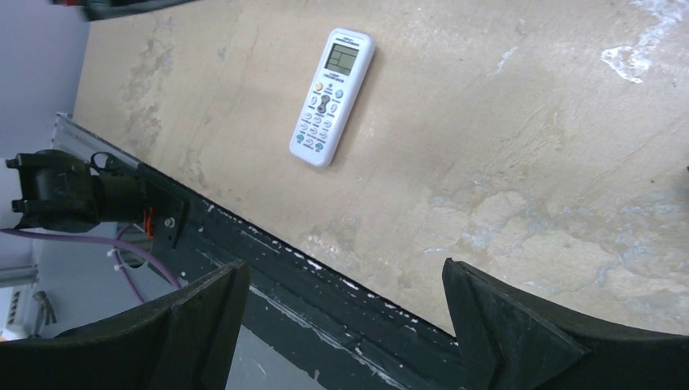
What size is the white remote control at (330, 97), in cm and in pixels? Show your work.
Physical size ≈ 12.9 cm
Opposite edges: (307, 161), (355, 33)
Apparent size = √((355 − 307)² + (161 − 33)²) = 137 px
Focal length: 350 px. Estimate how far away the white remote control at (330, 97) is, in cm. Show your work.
Depth = focal length × physical size / apparent size = 350 × 12.9 / 137 = 33.0 cm
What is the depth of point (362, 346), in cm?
34.2
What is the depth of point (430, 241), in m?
0.315
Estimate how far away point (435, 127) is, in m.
0.313
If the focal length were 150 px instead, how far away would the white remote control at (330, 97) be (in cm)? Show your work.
Depth = focal length × physical size / apparent size = 150 × 12.9 / 137 = 14.1 cm
